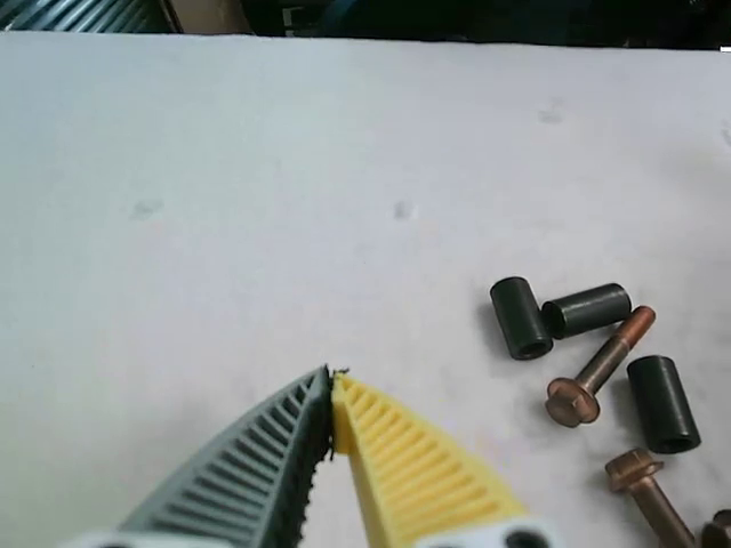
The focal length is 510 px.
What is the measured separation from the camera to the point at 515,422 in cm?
22.0

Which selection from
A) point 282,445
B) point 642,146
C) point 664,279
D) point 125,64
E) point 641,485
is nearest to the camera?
point 282,445

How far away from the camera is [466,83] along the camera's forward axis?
14.75 inches

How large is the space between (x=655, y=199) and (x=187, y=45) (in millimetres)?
370

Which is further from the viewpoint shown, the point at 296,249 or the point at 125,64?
the point at 125,64

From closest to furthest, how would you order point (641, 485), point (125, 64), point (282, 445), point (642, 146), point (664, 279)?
point (282, 445), point (641, 485), point (664, 279), point (642, 146), point (125, 64)

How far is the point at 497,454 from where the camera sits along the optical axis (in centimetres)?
21.3

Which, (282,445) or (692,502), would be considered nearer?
(282,445)

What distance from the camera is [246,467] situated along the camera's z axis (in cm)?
9.5

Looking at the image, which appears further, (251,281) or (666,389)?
(251,281)

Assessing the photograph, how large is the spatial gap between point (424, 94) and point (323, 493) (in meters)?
0.277

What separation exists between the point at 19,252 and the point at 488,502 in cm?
30.1

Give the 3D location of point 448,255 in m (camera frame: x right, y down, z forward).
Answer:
(0.044, -0.012, 0.274)

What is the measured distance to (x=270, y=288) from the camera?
266mm

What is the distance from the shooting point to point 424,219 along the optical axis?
291 millimetres

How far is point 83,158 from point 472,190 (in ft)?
0.827

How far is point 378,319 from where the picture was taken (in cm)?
25.3

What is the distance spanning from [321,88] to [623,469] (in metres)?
0.308

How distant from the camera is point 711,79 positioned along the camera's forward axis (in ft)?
1.191

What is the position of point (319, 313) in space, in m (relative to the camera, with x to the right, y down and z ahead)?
(-0.024, 0.018, 0.256)

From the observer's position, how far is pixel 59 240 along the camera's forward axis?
295 mm

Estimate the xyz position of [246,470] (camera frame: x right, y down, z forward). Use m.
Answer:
(-0.022, 0.035, 0.095)

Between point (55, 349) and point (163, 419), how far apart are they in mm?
72
